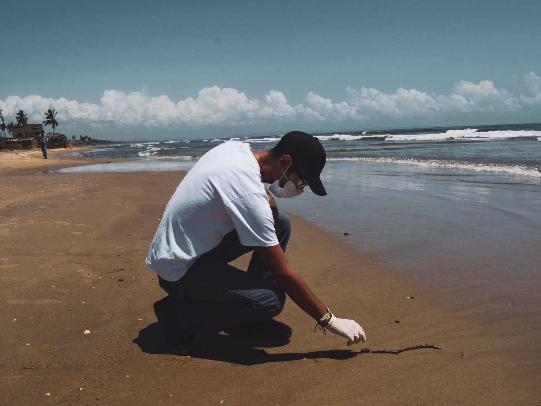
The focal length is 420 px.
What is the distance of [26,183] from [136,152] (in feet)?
90.9

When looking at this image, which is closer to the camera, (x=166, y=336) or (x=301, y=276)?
(x=166, y=336)

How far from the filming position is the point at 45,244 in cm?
425

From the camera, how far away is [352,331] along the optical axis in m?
2.18

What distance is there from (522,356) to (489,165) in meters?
12.4

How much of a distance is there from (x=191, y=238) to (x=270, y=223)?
46 cm

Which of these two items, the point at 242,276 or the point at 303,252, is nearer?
the point at 242,276

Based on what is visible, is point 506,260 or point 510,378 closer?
point 510,378

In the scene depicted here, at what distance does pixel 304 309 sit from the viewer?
2.12 m

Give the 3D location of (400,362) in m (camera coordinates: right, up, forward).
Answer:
(0.68, -0.84, 2.16)

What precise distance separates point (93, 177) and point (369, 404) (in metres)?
12.1

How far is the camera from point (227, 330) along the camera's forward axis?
8.15ft

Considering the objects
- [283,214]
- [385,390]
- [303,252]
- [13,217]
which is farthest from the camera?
[13,217]

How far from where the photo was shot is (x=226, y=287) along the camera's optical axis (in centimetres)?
223

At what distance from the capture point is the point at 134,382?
2070 millimetres

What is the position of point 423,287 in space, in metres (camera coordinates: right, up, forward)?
(1.18, -0.65, 3.18)

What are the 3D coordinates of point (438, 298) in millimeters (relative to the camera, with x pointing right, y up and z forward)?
(1205, -688, 2961)

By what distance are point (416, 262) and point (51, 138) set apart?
7044 cm

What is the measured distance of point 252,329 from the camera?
2.54m

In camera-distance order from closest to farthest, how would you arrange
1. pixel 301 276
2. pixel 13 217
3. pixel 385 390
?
pixel 385 390
pixel 301 276
pixel 13 217

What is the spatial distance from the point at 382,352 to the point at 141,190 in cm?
748

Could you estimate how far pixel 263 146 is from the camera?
35.9 metres

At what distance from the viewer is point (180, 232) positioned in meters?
2.15
